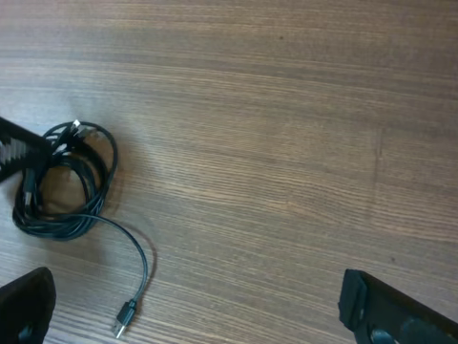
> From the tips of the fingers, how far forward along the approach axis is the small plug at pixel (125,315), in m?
Approximately 0.132 m.
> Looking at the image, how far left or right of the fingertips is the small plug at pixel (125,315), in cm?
Left 7.2 cm.
